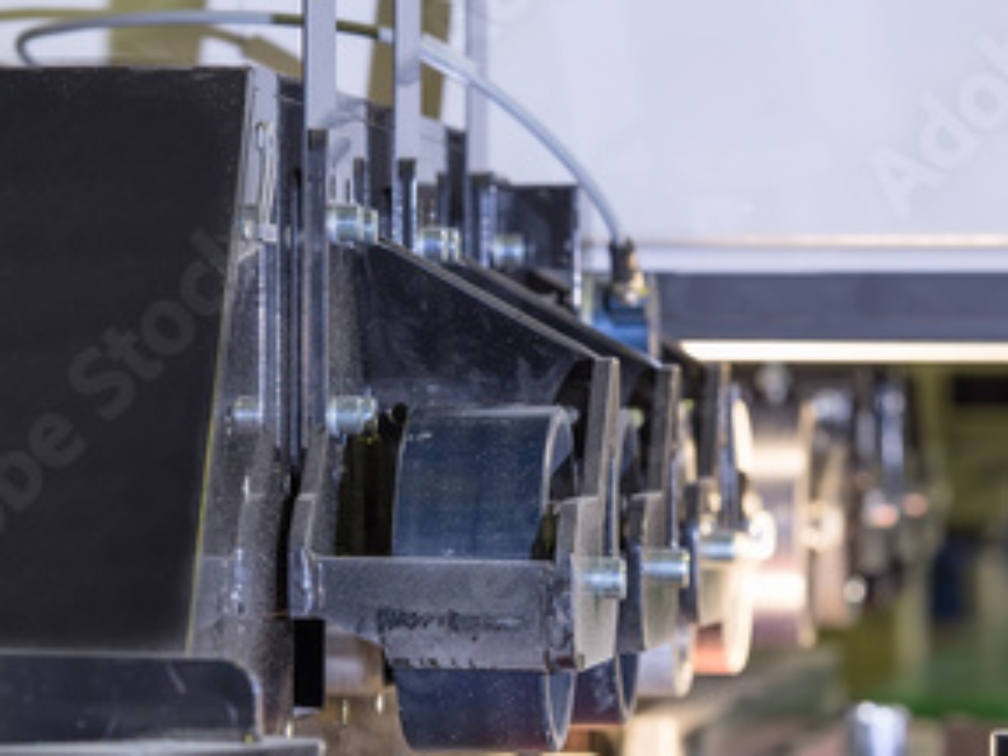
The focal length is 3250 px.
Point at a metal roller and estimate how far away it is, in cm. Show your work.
Location: (484, 523)
Opposite edges: (481, 747), (484, 411)
Size in the image = √((484 − 481)² + (747 − 411)²) = 336 px
Real size ≈ 12.7 cm
Depth = focal length × real size ÷ size in the image = 3250 × 12.7 ÷ 336 = 122.8 cm
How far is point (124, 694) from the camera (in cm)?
106.0
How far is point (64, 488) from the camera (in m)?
1.172
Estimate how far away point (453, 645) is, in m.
1.208
